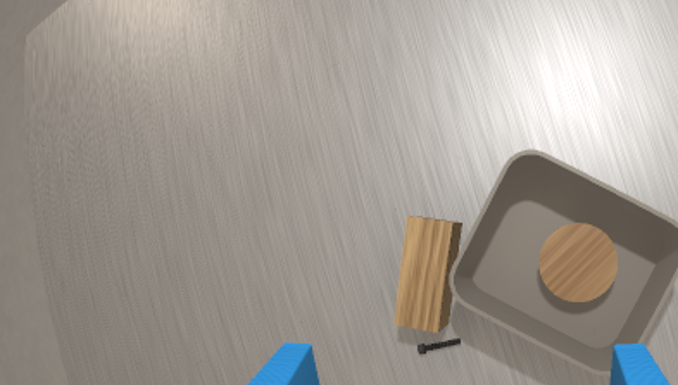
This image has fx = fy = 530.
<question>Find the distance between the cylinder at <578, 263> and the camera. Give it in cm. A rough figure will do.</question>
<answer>32 centimeters</answer>
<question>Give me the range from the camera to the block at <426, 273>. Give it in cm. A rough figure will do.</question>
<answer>35 centimeters</answer>
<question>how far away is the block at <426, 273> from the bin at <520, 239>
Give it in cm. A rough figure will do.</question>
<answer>7 centimeters</answer>
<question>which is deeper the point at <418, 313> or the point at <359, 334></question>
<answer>The point at <359, 334></answer>
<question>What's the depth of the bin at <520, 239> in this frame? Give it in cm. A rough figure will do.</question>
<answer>36 centimeters</answer>
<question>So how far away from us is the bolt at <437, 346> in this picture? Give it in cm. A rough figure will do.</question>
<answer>37 centimeters</answer>
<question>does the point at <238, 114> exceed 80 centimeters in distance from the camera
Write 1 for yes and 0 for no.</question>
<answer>0</answer>
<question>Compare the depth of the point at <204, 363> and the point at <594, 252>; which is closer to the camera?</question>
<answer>The point at <594, 252></answer>
